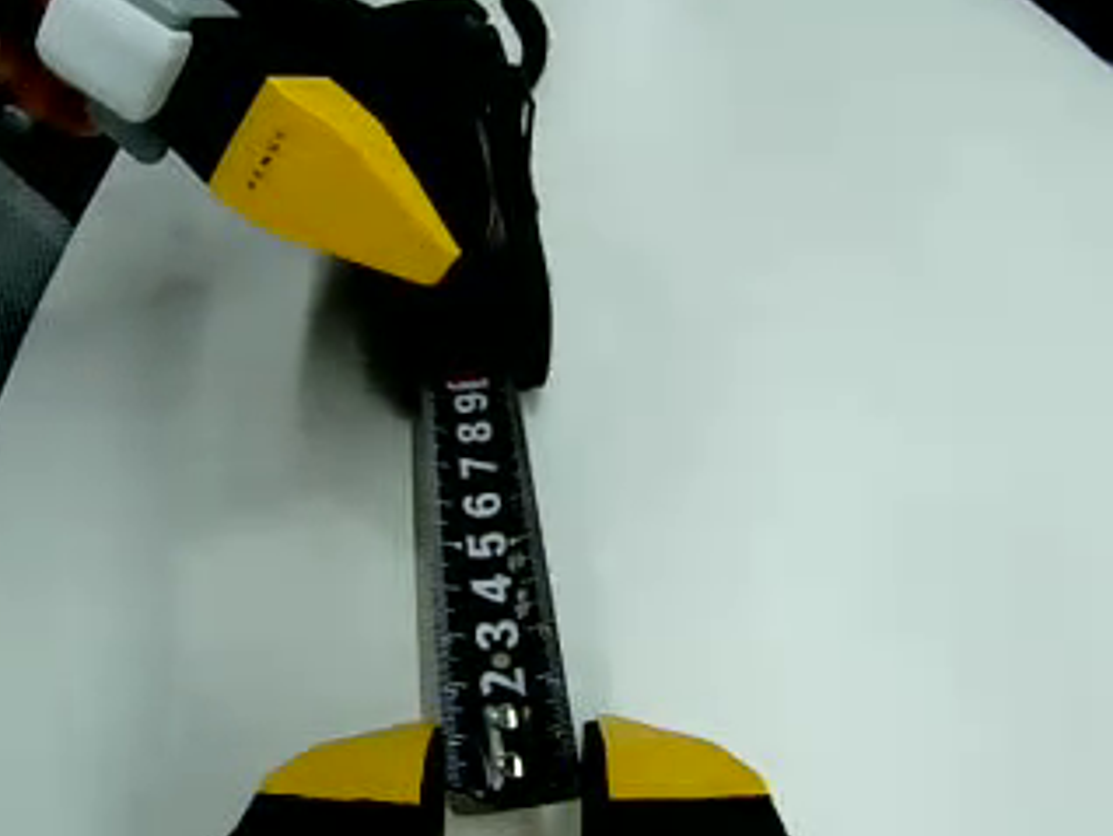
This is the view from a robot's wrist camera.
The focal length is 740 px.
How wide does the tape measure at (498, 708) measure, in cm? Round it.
2 centimeters

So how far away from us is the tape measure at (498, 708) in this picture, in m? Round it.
0.11 meters

